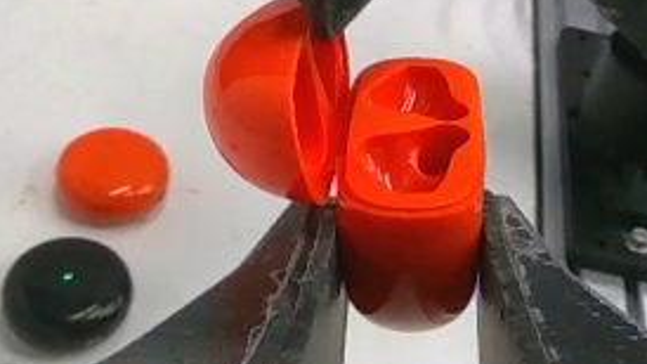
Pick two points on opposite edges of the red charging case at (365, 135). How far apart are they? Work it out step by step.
Physical size ≈ 4.6 cm
Edge pixels: (256, 12), (476, 259)
Size in pixels = √((476 - 256)² + (259 - 12)²) = 331 px
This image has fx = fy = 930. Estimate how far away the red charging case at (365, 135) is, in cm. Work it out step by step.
Distance = focal length × physical size / size in pixels = 930 × 4.6 / 331 = 12.9 cm
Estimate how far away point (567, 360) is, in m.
0.082
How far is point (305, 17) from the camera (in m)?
0.128
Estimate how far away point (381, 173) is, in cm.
13.0
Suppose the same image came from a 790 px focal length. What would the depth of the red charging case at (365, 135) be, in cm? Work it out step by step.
Distance = focal length × physical size / size in pixels = 790 × 4.6 / 331 = 11.0 cm
